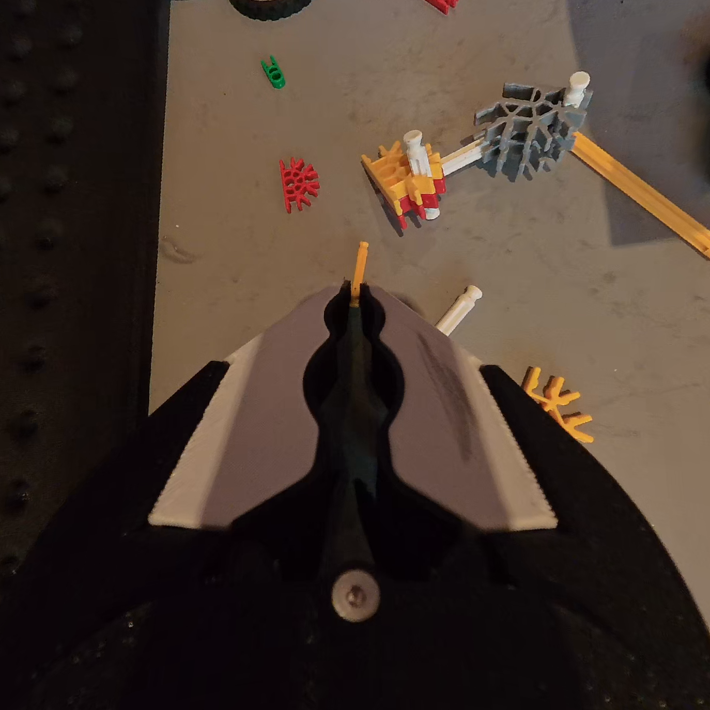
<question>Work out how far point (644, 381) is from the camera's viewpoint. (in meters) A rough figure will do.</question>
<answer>0.14 meters</answer>
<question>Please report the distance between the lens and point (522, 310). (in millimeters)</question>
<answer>147 millimeters</answer>
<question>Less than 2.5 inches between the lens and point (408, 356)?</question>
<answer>no</answer>
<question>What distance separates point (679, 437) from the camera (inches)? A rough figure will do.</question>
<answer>5 inches</answer>
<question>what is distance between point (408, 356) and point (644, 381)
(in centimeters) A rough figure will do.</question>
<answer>9 centimeters</answer>
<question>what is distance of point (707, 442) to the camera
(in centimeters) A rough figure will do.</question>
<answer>13 centimeters</answer>
